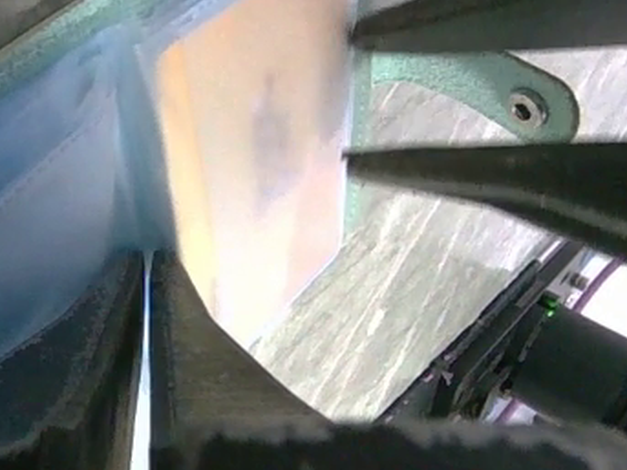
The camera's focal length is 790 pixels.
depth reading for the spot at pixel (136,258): 13.9 cm
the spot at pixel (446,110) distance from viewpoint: 25.8 cm
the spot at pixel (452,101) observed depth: 25.8 cm
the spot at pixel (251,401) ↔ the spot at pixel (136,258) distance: 6.4 cm
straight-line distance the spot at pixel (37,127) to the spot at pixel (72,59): 1.1 cm
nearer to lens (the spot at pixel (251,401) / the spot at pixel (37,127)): the spot at pixel (251,401)
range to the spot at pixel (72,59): 11.3 cm
